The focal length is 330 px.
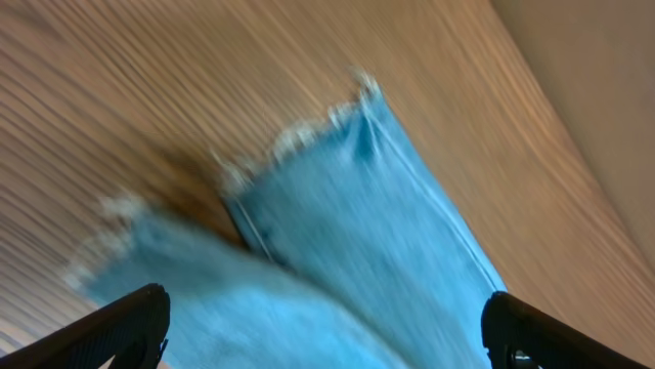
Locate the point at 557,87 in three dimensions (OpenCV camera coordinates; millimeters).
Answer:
(197, -84, 284)

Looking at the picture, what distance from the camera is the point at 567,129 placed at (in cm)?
30.6

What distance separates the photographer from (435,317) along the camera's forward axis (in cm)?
26.5

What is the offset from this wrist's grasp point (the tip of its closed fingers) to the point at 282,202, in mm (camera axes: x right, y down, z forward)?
(-29, -23, 123)

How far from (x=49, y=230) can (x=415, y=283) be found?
0.777ft

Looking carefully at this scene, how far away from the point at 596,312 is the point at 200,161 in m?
0.399

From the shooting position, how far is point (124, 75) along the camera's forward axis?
0.185m

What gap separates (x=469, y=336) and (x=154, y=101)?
294 mm

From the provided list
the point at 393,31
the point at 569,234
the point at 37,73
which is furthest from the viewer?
the point at 569,234

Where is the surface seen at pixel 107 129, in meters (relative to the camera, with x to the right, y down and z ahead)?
(-0.123, -0.031, 0.184)

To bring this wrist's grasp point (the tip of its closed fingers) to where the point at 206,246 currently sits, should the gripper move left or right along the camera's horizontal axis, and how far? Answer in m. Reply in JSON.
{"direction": "left", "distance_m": 0.074}

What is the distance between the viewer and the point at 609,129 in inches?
10.92

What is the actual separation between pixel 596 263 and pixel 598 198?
0.066 metres

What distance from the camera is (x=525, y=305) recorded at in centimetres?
8.0

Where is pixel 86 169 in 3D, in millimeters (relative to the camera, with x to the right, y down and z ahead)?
(-133, -9, 181)

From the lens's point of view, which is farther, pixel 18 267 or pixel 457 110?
pixel 457 110

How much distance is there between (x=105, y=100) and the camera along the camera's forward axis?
0.599 feet

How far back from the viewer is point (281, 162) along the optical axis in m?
0.218

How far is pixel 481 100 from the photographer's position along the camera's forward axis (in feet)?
0.892

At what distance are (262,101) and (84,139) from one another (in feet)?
0.331

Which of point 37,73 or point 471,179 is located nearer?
point 37,73

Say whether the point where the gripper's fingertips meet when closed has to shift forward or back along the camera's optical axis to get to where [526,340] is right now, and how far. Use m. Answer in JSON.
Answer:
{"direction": "back", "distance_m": 0.019}

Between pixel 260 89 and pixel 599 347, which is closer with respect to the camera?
pixel 599 347

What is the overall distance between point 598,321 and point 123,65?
0.466m

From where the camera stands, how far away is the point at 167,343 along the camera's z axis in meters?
0.197

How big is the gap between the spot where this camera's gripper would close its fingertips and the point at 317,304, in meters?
0.143

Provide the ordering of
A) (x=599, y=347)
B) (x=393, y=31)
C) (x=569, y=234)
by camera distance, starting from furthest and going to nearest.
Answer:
(x=569, y=234)
(x=393, y=31)
(x=599, y=347)
